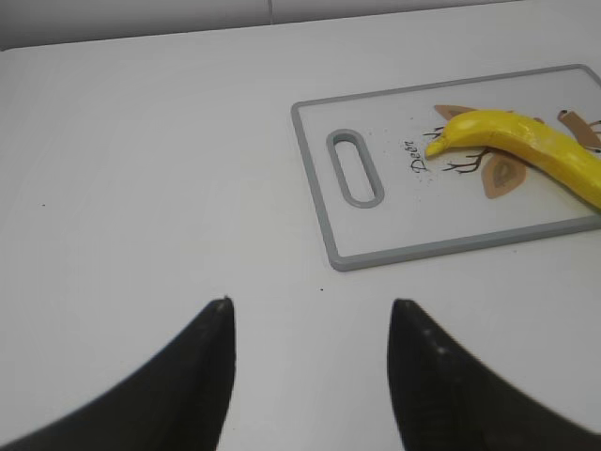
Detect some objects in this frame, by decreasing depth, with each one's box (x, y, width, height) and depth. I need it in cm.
- yellow banana: [425, 110, 176, 99]; 42.8 cm
- white cutting board: [292, 66, 309, 205]; 42.4 cm

